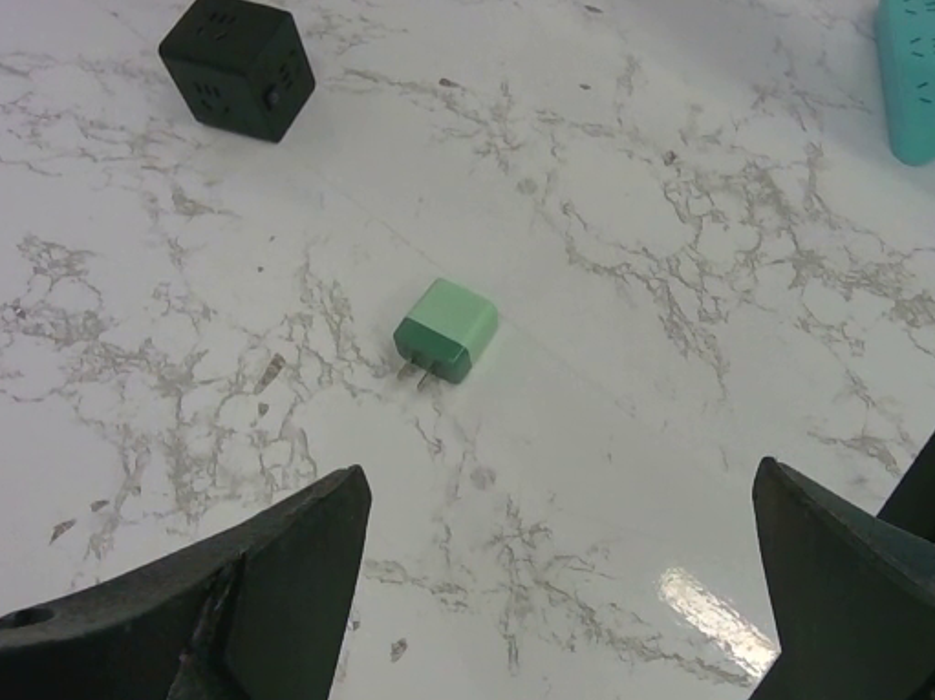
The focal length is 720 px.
Prompt: To centre the black cube @ (233, 53), which direction would be counterproductive to pan, right or left?
Response: Right.

Prompt: Starting from the centre of the picture, which direction leads toward the black cube @ (233, 53), right or left?
Response: Left.

